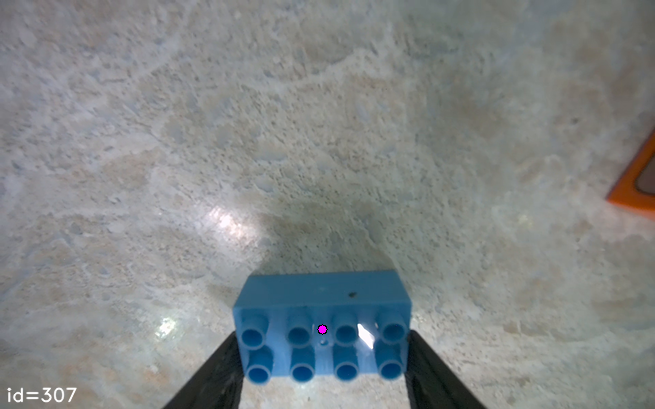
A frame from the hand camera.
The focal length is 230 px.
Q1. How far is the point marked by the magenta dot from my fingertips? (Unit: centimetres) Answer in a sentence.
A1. From the end effector fingertips to the point marked by the magenta dot it is 1.7cm.

